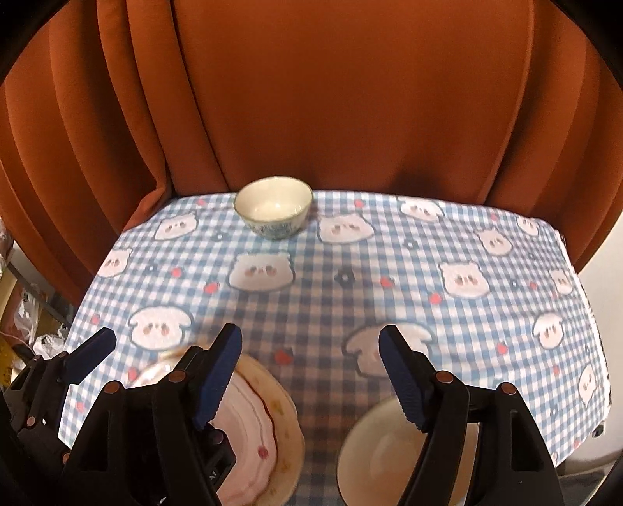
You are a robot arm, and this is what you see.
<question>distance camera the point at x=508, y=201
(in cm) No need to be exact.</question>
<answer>43 cm</answer>
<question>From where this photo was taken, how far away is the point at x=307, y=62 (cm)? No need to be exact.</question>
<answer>27 cm</answer>
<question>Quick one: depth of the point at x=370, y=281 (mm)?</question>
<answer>343 mm</answer>
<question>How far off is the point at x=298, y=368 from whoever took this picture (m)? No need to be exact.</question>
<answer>0.27 m</answer>
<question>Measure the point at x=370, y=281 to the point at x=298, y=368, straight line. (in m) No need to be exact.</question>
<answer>0.16 m</answer>
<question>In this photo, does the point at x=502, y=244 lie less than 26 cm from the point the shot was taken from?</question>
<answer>no</answer>
